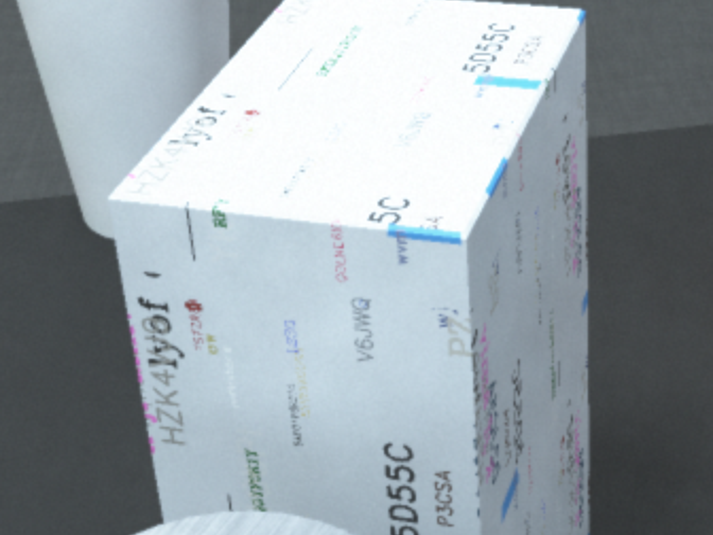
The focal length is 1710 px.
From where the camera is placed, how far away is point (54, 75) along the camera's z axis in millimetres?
582

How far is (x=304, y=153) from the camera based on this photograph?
32.3 cm

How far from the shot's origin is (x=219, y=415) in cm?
33.6

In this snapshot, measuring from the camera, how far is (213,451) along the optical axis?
13.45 inches

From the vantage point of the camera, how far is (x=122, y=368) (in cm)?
55.0

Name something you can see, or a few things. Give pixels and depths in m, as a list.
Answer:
- box [385, 311]: 0.309 m
- cup [119, 11]: 0.556 m

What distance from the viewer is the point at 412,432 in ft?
1.057

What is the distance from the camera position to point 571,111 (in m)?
0.368

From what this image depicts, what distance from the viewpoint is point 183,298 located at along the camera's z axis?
1.059 feet
